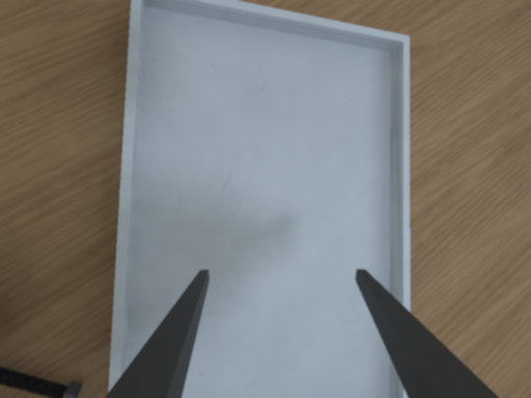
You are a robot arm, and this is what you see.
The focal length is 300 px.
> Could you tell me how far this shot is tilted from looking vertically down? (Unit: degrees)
around 15°
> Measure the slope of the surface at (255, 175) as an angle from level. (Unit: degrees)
around 0°
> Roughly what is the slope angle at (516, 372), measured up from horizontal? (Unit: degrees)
around 0°
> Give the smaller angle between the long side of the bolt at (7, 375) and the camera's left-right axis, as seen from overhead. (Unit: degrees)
around 24°
